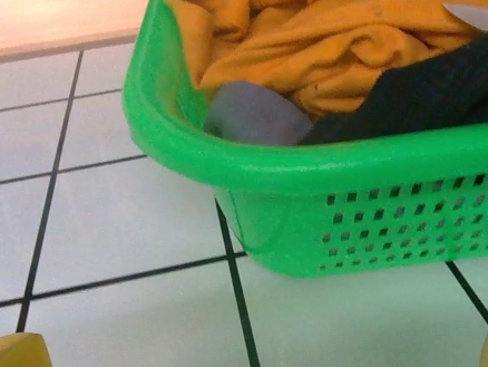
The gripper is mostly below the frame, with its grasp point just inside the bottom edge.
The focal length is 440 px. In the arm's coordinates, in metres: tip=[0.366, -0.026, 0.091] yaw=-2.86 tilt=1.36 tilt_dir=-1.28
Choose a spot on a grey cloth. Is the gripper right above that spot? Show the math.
Grey cloth: at (250, 114)
Spot straight below the gripper: below the picture
Gap right in the picture: about -0.004 m
Gap up in the picture: about 0.103 m
Picture right, in the arm's axes = (cos(yaw), sin(yaw)) = (cos(-2.86), sin(-2.86)) = (-0.961, -0.278)
Picture up, in the arm's axes = (-sin(yaw), cos(yaw)) = (0.278, -0.961)
Move = gap right * picture right + gap up * picture up = -0.004 * (-0.961, -0.278) + 0.103 * (0.278, -0.961) = (0.032, -0.098) m
Goal = tip + move = (0.366, -0.026) + (0.032, -0.098) = (0.398, -0.124) m
Distance to move = sqrt(0.032^2 + (-0.098)^2) = 0.103 m
Lined up (within 0.02 m)? 0.103 >= 0.02, so no
